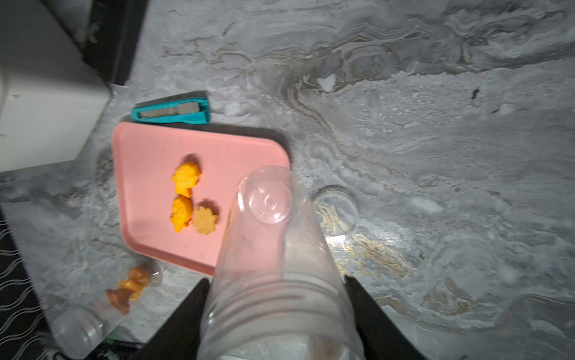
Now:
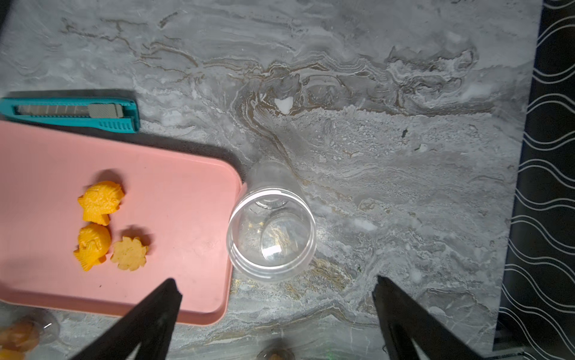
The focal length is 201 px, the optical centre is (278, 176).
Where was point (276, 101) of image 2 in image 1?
[318, 80]
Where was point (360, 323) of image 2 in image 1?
[427, 322]
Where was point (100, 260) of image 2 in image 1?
[185, 224]
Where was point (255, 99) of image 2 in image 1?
[299, 81]
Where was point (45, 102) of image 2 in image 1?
[154, 107]
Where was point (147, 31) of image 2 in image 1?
[214, 41]
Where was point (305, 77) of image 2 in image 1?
[347, 51]
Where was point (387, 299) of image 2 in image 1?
on the gripper
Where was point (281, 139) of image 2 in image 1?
[325, 117]
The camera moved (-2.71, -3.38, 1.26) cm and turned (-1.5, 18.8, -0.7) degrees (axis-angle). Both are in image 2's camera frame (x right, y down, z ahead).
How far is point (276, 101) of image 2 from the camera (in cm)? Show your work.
In image 1: (318, 80)
Lens distortion: small, but non-square pixels can throw off triangulation
Depth by eye ~ 23.1 cm
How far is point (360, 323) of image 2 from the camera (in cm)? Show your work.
In image 1: (427, 322)
Lens distortion: small, but non-square pixels can throw off triangulation
Depth by eye ~ 30.2 cm
